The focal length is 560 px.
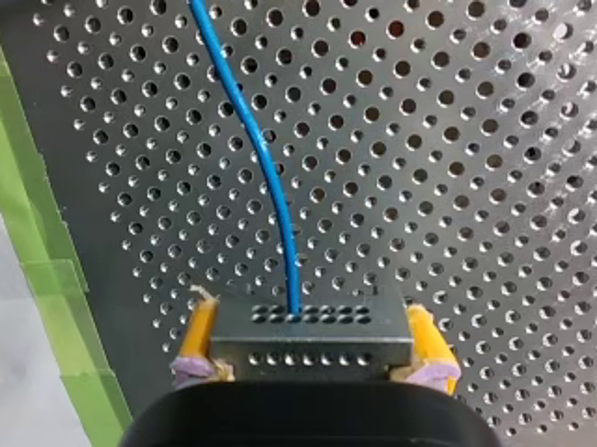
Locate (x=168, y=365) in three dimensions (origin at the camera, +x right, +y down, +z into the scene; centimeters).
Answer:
(-9.2, 10.2, 39.8)

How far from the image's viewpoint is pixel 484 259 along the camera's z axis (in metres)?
0.33

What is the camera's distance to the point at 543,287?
335 millimetres

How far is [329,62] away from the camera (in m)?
0.30

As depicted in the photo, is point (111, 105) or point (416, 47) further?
point (111, 105)

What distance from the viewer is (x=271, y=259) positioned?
356mm

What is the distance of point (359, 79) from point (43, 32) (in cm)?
17.9

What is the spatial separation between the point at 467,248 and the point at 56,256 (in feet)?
0.87

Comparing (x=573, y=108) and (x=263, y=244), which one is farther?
(x=263, y=244)

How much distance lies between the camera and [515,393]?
36.5 cm

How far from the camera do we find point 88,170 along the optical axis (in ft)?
1.15

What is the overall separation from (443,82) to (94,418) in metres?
0.35

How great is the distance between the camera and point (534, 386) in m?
0.36

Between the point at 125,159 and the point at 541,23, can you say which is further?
the point at 125,159

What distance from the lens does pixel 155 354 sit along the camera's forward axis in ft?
1.30

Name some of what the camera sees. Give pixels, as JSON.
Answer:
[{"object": "blue cable", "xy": [267, 176]}, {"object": "connector", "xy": [308, 323]}]

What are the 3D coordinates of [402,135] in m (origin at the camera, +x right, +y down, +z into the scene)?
(0.057, -0.049, 0.312)

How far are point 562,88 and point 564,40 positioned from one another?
0.02 m
